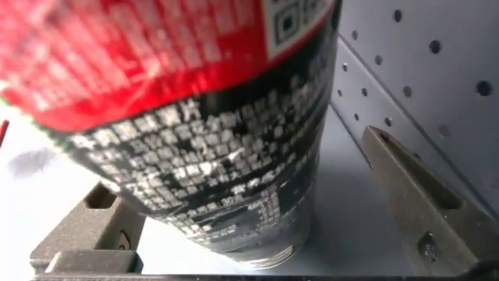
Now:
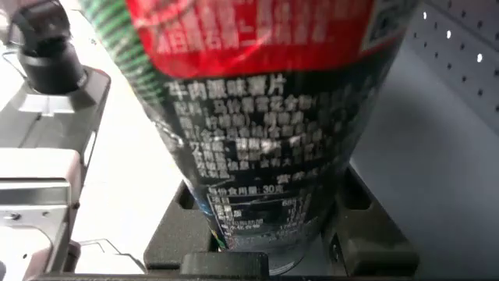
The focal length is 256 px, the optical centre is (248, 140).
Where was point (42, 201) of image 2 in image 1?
out of view
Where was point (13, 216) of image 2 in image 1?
out of view
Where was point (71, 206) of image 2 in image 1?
out of view
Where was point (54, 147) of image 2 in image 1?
out of view
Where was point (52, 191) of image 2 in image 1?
out of view
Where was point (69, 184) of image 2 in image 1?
out of view
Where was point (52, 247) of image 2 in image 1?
out of view
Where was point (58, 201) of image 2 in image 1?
out of view
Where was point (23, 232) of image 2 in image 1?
out of view
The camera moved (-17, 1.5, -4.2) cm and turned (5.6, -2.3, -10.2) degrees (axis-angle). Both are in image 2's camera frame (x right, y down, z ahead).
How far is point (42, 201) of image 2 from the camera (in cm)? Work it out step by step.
Match in image 1: out of view, so can't triangulate
Depth by eye ≈ 36.2 cm
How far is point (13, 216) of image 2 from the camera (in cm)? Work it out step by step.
Match in image 1: out of view, so can't triangulate
Depth by eye ≈ 34.1 cm
